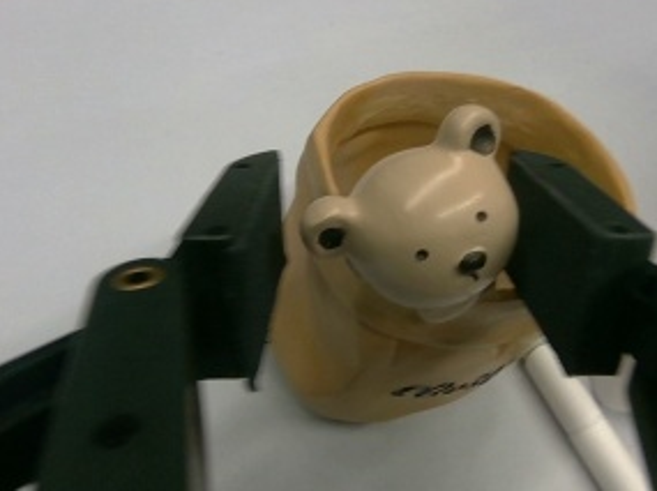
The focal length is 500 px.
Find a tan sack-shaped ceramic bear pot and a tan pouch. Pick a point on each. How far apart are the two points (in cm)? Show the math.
Tan sack-shaped ceramic bear pot: at (402, 323), depth ≈ 9.2 cm
Tan pouch: at (379, 365), depth ≈ 10.4 cm
Offset across the image ≈ 1.2 cm
Depth offset = 10.4 - 9.2 = 1.2 cm
Distance = √(offset across the image² + depth offset²) = √(1.2² + 1.2²) = 1.7 cm
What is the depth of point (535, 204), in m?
0.085
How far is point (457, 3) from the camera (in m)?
0.313
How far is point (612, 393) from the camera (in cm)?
17.2
